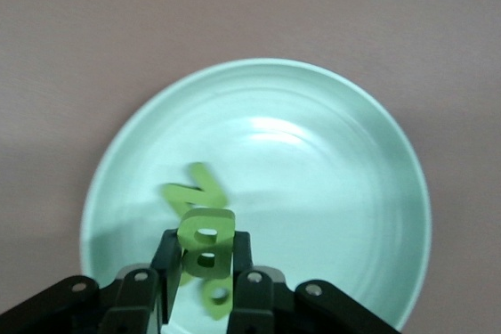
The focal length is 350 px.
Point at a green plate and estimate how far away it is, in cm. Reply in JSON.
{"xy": [317, 169], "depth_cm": 21.5}
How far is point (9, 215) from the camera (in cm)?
19.3
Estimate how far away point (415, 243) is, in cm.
20.6
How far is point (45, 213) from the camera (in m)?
0.196
